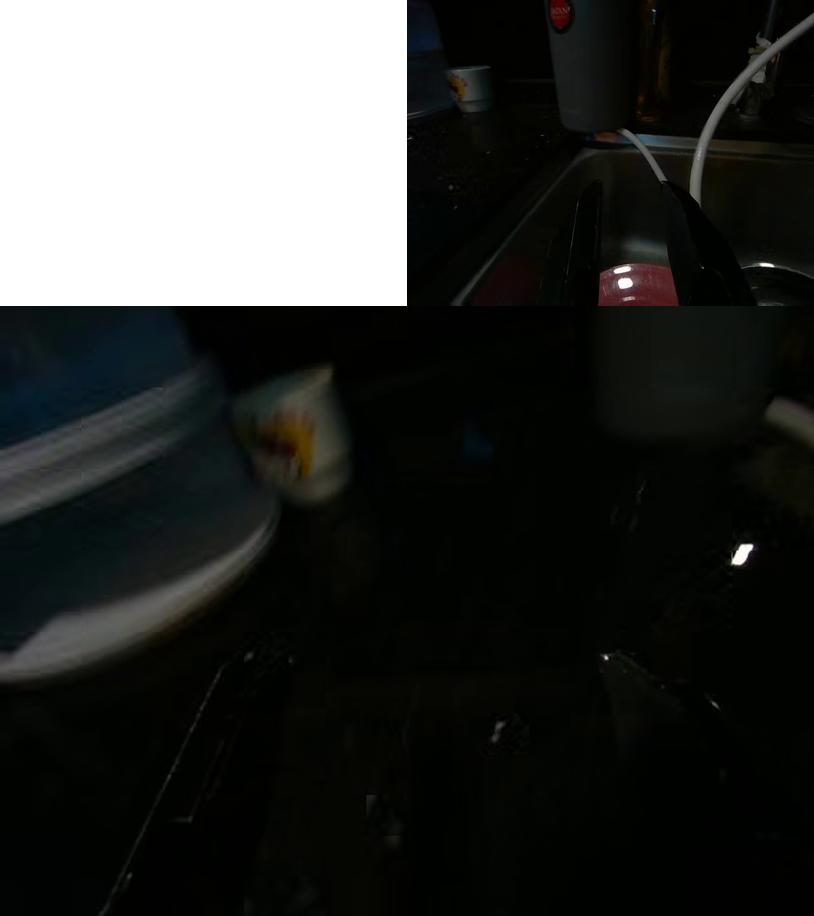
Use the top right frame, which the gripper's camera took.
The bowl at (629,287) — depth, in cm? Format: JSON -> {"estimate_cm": 30.8}
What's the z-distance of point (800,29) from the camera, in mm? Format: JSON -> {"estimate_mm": 260}
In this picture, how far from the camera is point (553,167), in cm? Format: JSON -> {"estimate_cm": 33.2}
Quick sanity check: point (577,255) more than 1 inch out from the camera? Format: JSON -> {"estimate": true}
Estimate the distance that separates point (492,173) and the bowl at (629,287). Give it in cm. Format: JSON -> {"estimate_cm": 21.1}
